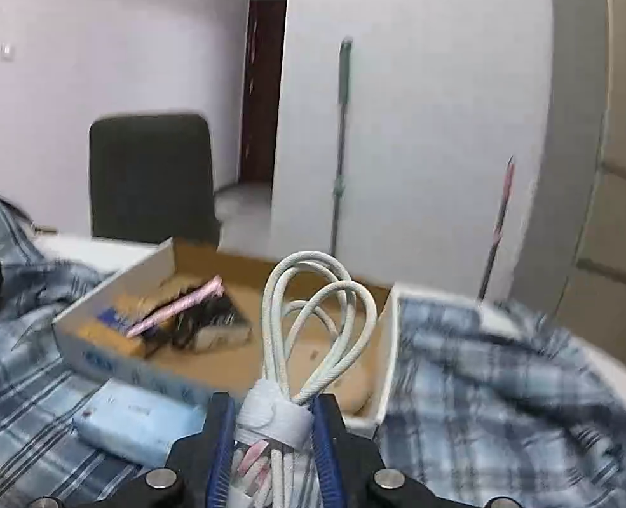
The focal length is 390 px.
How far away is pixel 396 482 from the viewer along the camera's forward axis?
7.3 cm

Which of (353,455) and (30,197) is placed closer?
(353,455)

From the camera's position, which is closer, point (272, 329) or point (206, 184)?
point (272, 329)

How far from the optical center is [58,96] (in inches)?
65.49

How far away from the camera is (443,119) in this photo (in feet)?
4.109

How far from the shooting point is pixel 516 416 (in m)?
0.269

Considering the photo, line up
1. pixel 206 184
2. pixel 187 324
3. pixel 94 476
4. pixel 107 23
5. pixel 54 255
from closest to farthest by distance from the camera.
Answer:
1. pixel 94 476
2. pixel 187 324
3. pixel 54 255
4. pixel 206 184
5. pixel 107 23

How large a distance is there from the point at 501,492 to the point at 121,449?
9.46 inches

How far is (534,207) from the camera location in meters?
1.215

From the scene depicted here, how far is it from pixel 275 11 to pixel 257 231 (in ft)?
8.020

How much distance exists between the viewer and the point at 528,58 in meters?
1.093

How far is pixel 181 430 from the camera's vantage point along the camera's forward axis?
0.625 feet

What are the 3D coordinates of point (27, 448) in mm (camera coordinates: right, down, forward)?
(-179, 119, 176)

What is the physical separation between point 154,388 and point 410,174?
4.114 ft

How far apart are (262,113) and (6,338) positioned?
4044 millimetres

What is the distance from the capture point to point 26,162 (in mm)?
1557

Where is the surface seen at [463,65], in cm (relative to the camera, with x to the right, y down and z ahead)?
(52.8, -65.7, 116.9)
